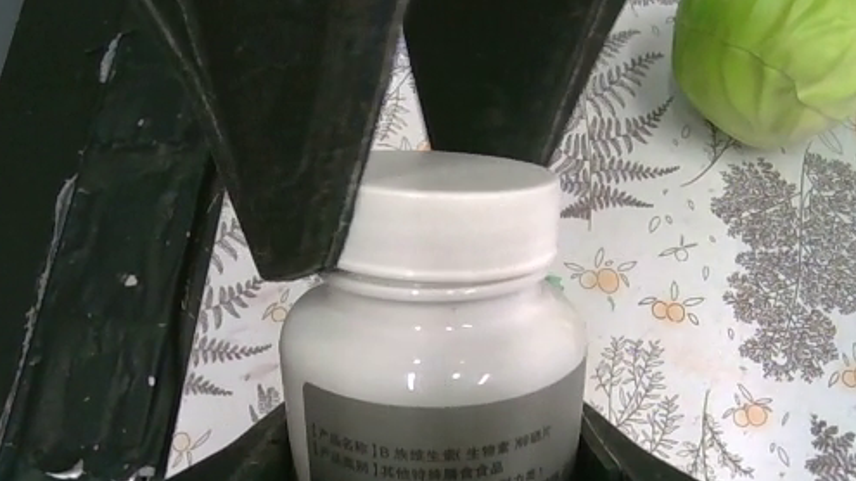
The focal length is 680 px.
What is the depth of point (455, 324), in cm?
9.4
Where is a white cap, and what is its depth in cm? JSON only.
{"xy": [438, 218], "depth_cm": 8.8}
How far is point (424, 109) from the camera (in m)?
0.128
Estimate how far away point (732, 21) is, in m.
0.294
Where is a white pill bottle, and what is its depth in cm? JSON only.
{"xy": [434, 357], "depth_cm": 9.3}
